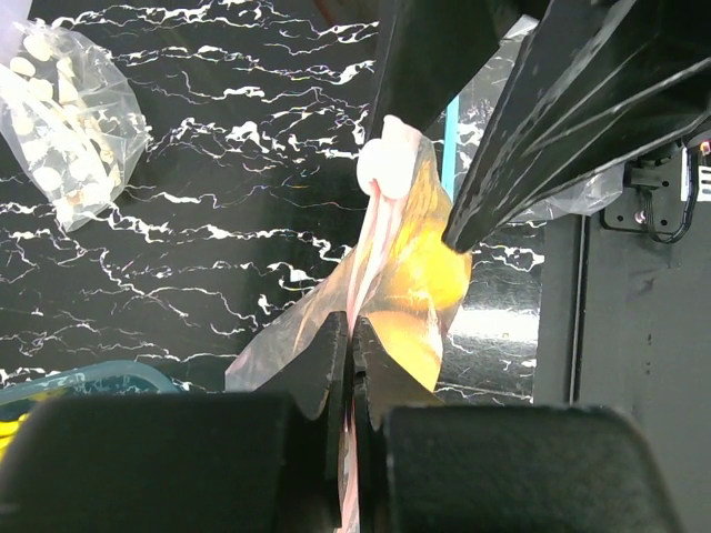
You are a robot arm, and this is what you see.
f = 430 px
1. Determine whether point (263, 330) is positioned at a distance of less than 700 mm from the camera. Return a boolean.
True
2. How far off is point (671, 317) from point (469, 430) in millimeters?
480 mm
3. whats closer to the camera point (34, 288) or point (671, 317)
Point (671, 317)
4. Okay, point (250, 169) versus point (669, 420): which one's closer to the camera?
Point (669, 420)
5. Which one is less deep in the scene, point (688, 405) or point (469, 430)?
Point (469, 430)
